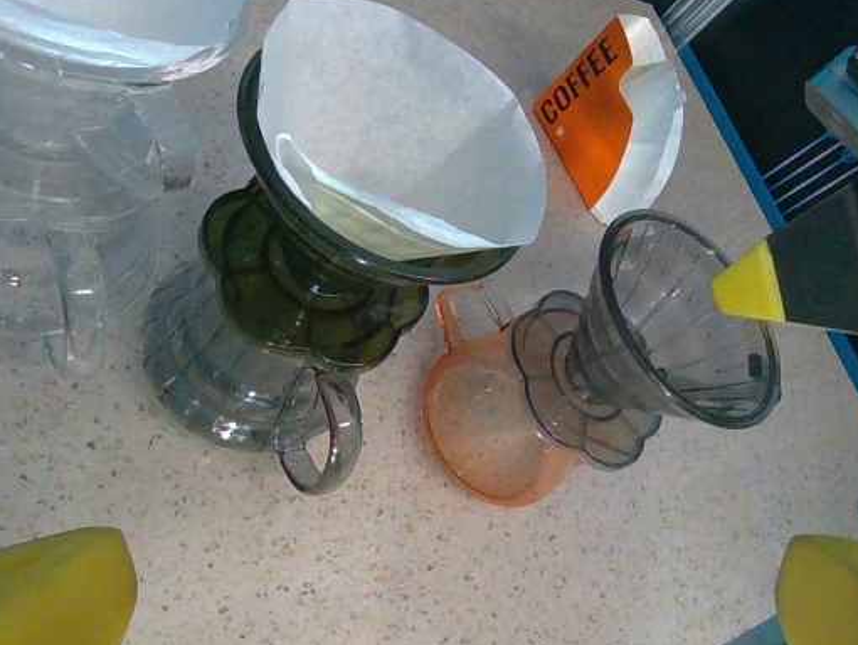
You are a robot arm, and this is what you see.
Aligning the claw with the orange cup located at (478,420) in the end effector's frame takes 0.6 in right and 6.3 in down.
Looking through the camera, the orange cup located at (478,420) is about 15.7 in away.
